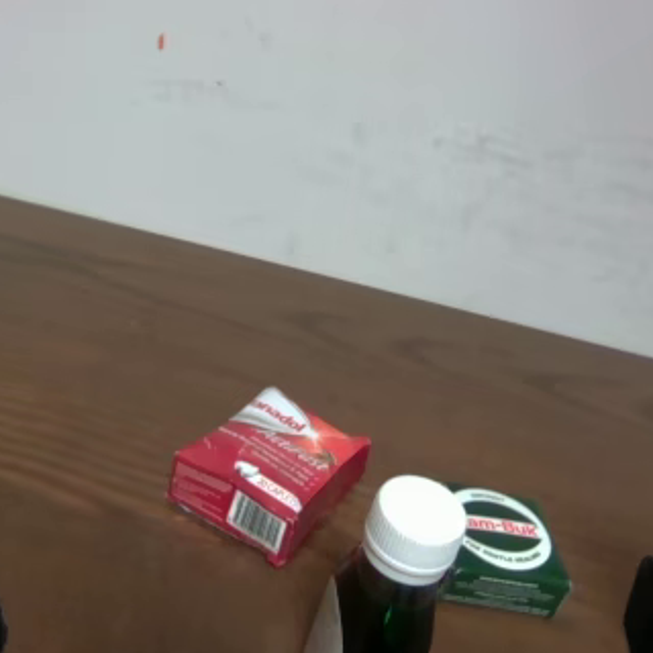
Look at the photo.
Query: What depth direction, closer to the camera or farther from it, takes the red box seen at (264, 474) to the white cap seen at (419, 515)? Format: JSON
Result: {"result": "closer"}
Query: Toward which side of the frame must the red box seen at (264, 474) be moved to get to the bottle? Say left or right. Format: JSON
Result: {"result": "right"}
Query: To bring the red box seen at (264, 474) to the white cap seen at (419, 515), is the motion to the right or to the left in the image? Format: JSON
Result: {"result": "right"}
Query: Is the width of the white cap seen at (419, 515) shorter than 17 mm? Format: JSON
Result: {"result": false}
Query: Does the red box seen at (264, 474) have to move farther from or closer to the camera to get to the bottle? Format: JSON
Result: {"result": "closer"}
